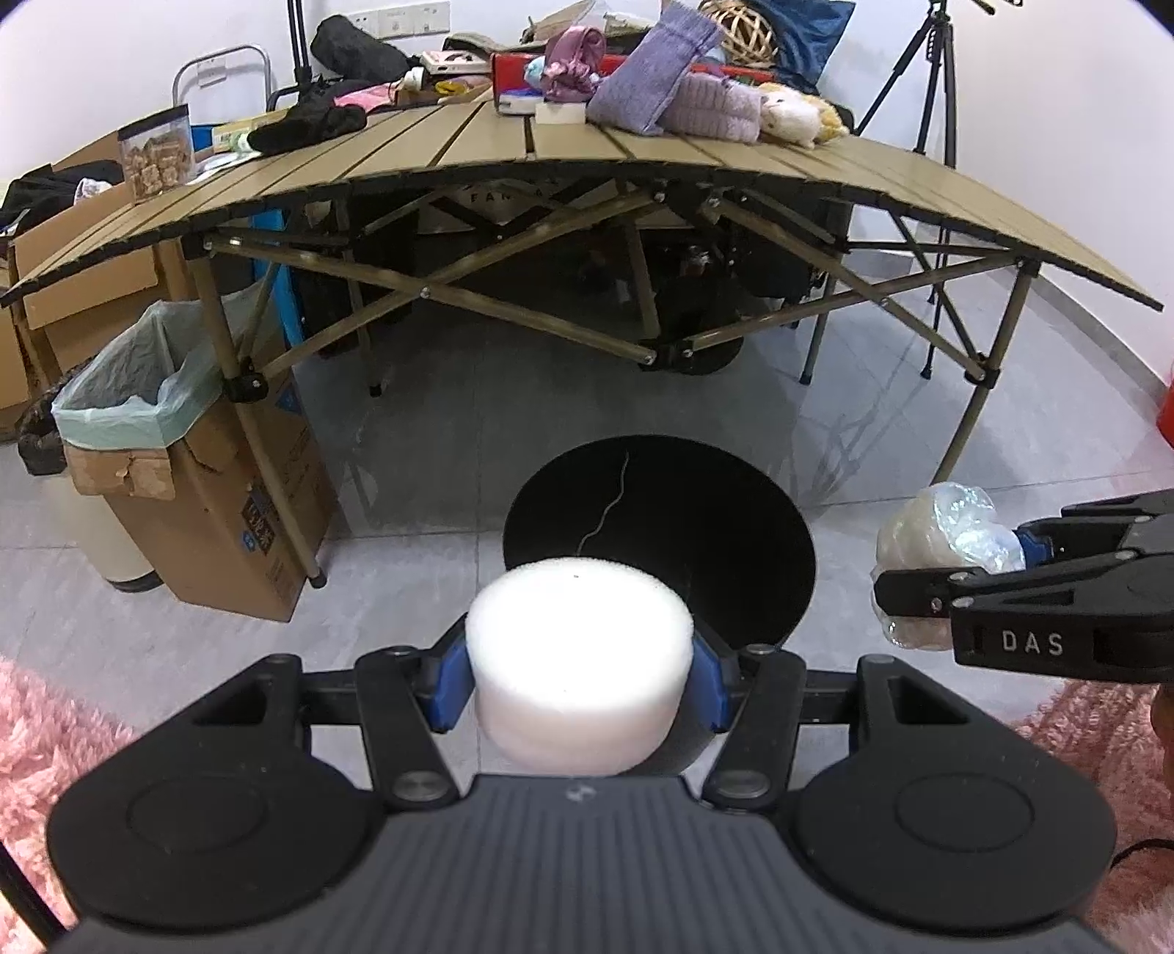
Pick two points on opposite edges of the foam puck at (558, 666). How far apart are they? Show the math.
Real span ~ 4.9 cm
Endpoints: (472, 666), (690, 666)
Span in the image = 690 - 472 = 218 px
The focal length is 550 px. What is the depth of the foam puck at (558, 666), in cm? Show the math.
Depth = focal length * real span / span in the image = 550 * 4.9 / 218 = 12.4 cm
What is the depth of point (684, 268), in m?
1.055
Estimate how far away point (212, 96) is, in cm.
89.5
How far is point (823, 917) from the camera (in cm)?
3.6
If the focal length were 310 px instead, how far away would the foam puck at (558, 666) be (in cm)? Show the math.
Depth = focal length * real span / span in the image = 310 * 4.9 / 218 = 7.0 cm
